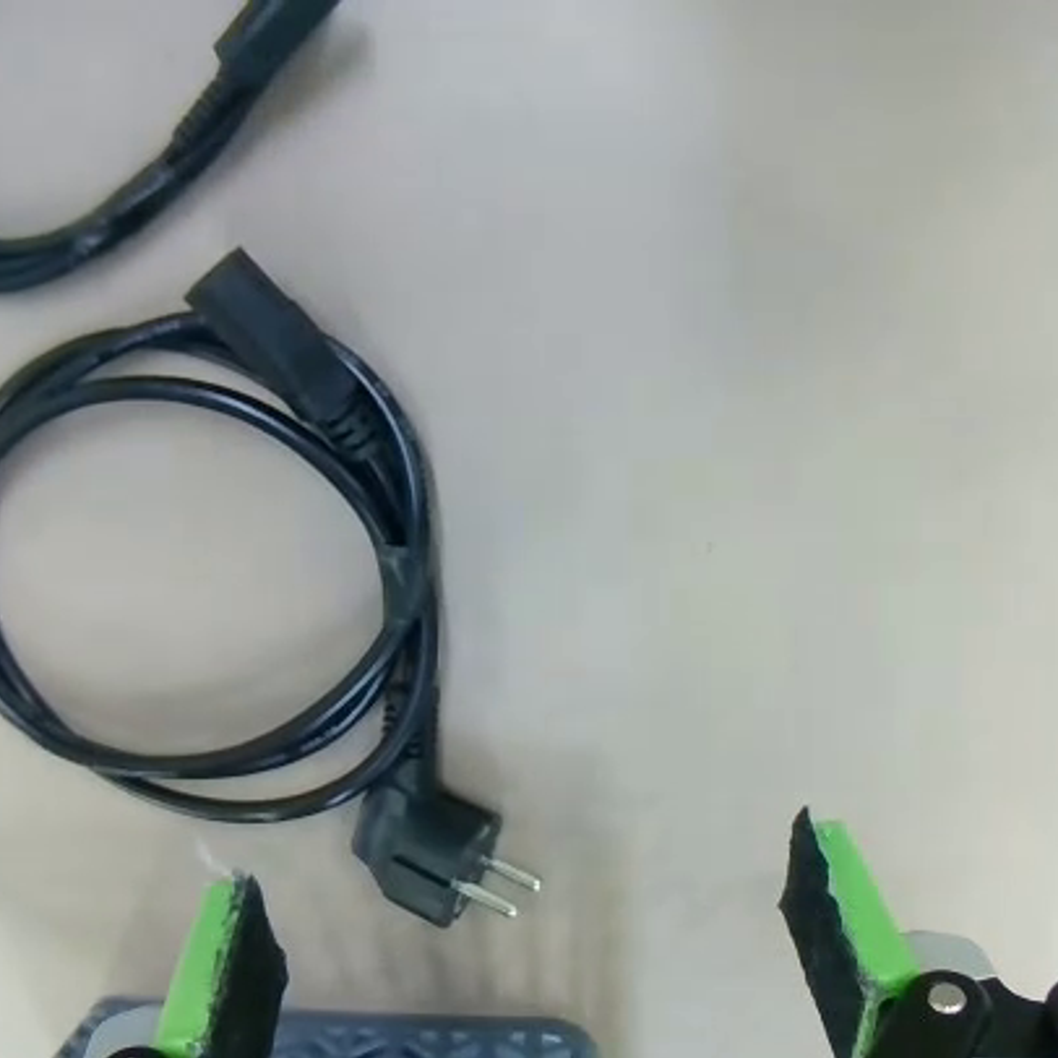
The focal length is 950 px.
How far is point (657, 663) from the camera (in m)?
0.261
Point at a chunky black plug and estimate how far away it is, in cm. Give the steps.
Position in the image: (426, 840)
Edges: (398, 903), (481, 809)
Apparent size = sqrt((481 - 398)^2 + (903 - 809)^2) = 125 px
Actual size: about 3.6 cm
Depth = focal length * actual size / apparent size = 950 * 3.6 / 125 = 27.4 cm
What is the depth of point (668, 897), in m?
0.289
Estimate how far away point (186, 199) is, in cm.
22.1
